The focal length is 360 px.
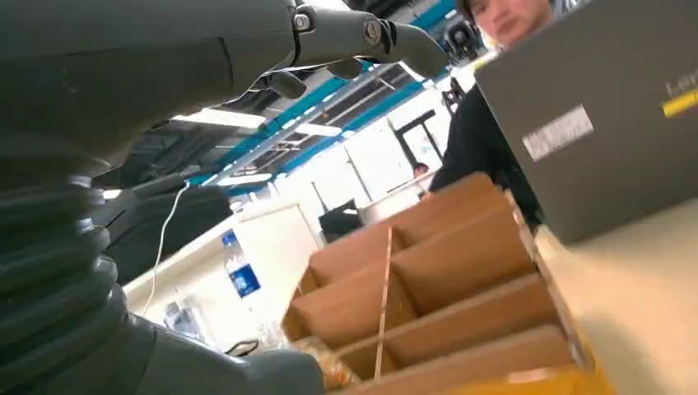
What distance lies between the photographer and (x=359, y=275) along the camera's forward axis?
286mm

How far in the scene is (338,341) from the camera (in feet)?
1.015

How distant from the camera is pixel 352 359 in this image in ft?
0.737

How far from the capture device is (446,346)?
20.9cm

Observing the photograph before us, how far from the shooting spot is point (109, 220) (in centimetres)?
67.6

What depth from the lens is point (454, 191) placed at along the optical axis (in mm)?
302

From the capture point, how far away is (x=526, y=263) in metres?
0.251

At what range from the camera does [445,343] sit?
0.208 m
